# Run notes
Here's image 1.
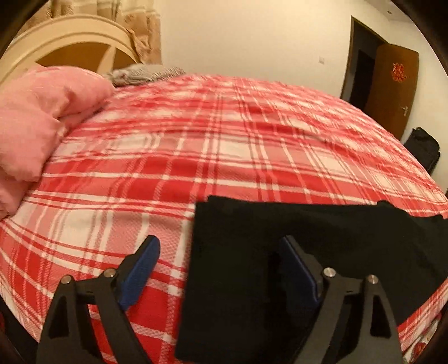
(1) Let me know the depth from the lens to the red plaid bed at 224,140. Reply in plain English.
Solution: The distance between the camera and the red plaid bed at 224,140 comes out to 10.3 inches.
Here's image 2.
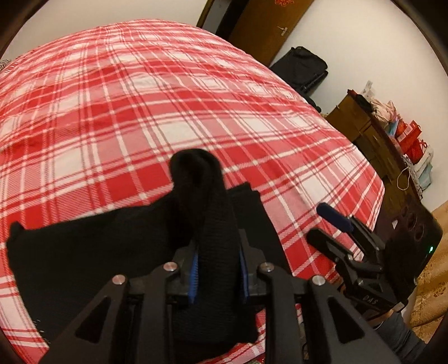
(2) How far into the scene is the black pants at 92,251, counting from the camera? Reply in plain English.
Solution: The range from the camera to the black pants at 92,251 is 4.8 inches.
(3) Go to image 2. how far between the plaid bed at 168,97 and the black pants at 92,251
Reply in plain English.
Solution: The distance of the plaid bed at 168,97 from the black pants at 92,251 is about 10.8 inches.
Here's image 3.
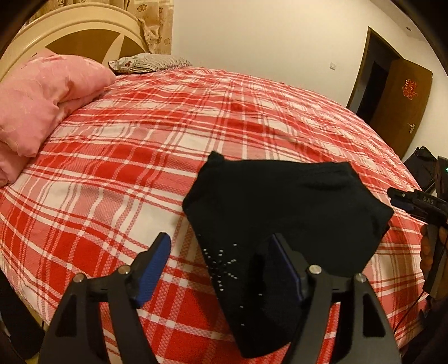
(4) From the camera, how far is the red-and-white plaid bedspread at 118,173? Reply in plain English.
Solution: The z-distance from the camera to the red-and-white plaid bedspread at 118,173 is 7.7 inches.
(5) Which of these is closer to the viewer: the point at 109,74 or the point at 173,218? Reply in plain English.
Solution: Out of the point at 109,74 and the point at 173,218, closest to the camera is the point at 173,218.
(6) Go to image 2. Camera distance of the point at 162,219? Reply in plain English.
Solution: Along the camera's viewing axis, the point at 162,219 is 6.1 inches out.
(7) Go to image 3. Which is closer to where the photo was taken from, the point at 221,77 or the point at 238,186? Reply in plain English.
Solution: When the point at 221,77 and the point at 238,186 are compared by distance to the camera, the closer is the point at 238,186.
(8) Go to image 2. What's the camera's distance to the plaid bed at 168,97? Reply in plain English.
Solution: By my estimate, the plaid bed at 168,97 is 10.7 inches from the camera.
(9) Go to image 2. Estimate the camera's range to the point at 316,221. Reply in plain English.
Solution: The point at 316,221 sits 9.0 inches from the camera.
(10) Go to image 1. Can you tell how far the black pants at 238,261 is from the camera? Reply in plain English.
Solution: The z-distance from the camera to the black pants at 238,261 is 4.7 inches.
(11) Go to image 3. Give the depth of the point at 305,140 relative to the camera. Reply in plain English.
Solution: Along the camera's viewing axis, the point at 305,140 is 13.7 inches out.
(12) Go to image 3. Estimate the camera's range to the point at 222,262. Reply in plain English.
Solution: Along the camera's viewing axis, the point at 222,262 is 4.5 inches out.
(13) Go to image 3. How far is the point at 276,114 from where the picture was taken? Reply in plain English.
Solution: The point at 276,114 has a depth from the camera of 17.3 inches.
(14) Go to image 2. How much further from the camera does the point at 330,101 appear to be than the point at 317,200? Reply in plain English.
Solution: Depth-wise, the point at 330,101 exceeds the point at 317,200 by 50.9 inches.
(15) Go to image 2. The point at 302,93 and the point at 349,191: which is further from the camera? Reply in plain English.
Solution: Depth comparison of the point at 302,93 and the point at 349,191: the farther is the point at 302,93.
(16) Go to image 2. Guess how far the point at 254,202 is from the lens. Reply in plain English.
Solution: Along the camera's viewing axis, the point at 254,202 is 8.1 inches out.
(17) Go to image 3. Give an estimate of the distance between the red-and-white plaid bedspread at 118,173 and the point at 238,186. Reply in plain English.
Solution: The red-and-white plaid bedspread at 118,173 and the point at 238,186 are 6.2 inches apart.
